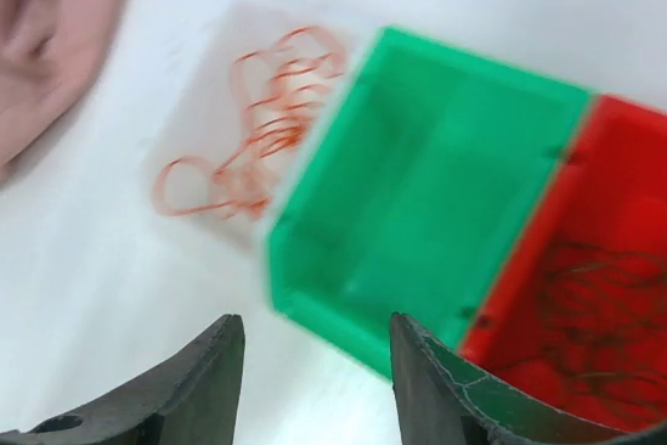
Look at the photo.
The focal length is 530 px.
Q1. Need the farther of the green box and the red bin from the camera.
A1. green box

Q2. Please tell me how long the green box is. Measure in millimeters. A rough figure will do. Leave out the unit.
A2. 178

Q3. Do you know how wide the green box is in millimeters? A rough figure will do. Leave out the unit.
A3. 118

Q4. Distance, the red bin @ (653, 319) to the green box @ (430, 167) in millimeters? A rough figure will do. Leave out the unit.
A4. 158

